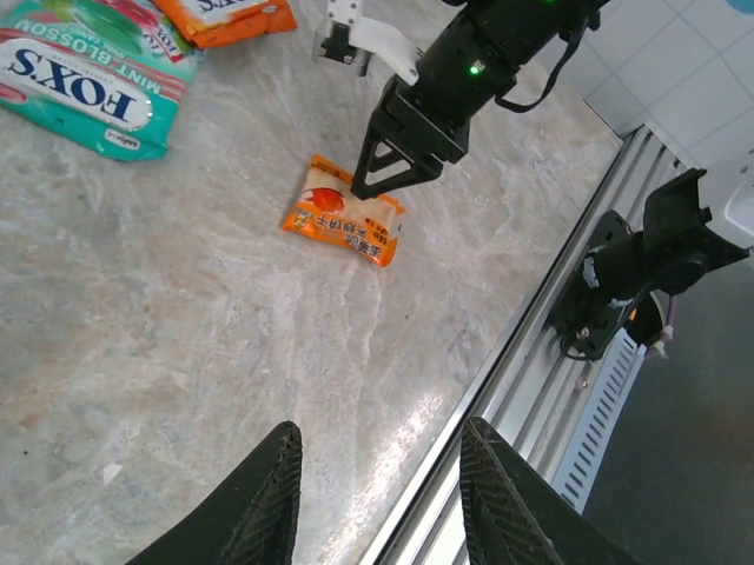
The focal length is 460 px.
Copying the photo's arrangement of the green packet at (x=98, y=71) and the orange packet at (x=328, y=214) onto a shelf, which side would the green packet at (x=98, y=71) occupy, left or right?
left
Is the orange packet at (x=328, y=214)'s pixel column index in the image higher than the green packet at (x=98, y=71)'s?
yes
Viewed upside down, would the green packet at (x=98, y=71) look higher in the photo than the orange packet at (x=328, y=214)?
no
